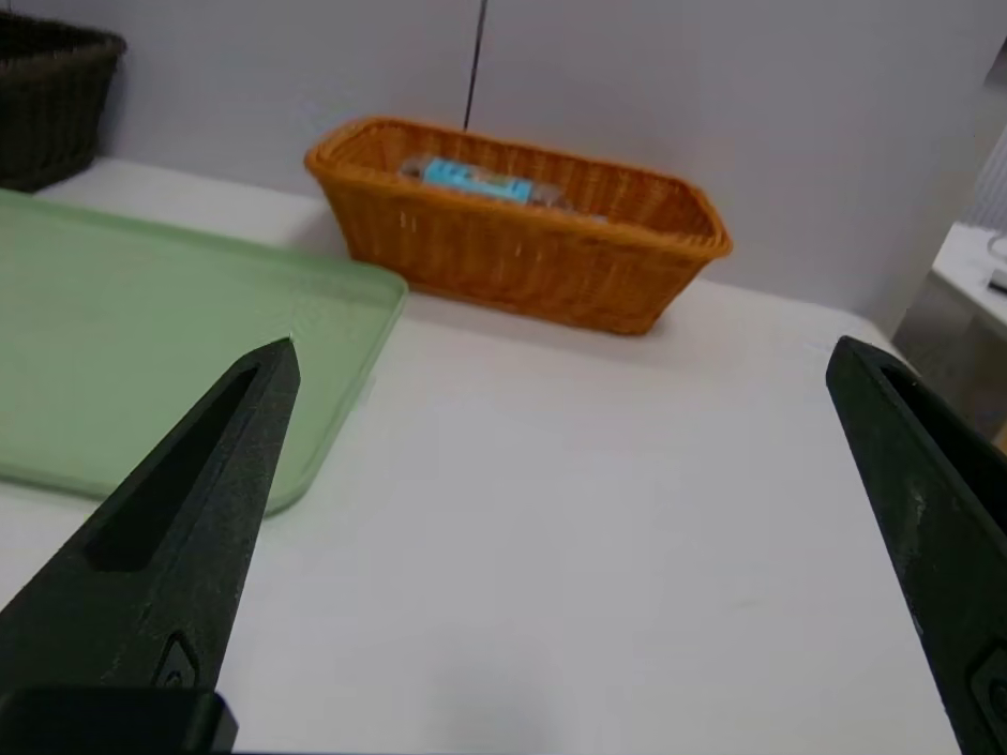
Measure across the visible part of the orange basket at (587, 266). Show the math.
Physical span ≈ 25.3 cm
Edge pixels: (322, 187), (702, 267)
Apparent span = √((702 − 322)² + (267 − 187)²) = 388 px
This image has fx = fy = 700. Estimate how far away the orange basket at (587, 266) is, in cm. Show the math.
Distance from the camera = focal length × physical span ÷ apparent span = 700 × 25.3 ÷ 388 = 45.6 cm
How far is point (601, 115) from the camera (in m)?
0.593
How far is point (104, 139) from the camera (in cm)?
64.1
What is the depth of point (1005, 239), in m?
0.978
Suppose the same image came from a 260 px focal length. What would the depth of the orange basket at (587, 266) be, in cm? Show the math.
Distance from the camera = focal length × physical span ÷ apparent span = 260 × 25.3 ÷ 388 = 17.0 cm
